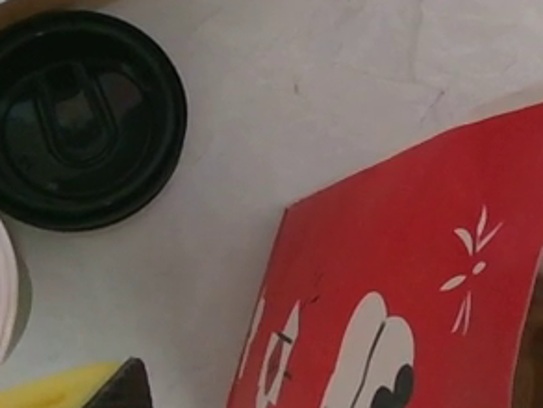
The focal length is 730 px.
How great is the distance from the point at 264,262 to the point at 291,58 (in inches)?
3.91

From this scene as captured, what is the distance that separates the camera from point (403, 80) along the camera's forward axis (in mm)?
362

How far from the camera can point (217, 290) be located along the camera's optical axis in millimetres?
339

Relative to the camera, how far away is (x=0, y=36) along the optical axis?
302mm

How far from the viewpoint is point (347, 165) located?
1.159ft

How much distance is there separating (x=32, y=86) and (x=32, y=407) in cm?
25.4

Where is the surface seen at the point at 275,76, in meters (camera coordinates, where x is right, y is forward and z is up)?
(0.002, 0.353, 0.062)

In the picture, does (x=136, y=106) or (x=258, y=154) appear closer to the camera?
(x=136, y=106)

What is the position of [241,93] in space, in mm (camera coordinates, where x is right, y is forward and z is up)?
(-14, 350, 53)

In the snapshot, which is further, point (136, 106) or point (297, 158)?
point (297, 158)

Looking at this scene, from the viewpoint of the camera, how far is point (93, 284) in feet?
1.088

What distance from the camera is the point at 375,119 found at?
35.8 cm

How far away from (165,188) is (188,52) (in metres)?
0.065

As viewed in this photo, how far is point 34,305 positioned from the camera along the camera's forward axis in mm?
327

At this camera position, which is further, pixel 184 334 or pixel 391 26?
pixel 391 26

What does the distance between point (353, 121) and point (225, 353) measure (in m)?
0.123

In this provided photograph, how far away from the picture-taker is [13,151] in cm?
31.2

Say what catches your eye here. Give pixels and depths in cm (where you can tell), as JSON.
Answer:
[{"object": "loose black lid", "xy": [71, 119], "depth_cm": 31.8}, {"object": "bag", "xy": [395, 329]}]
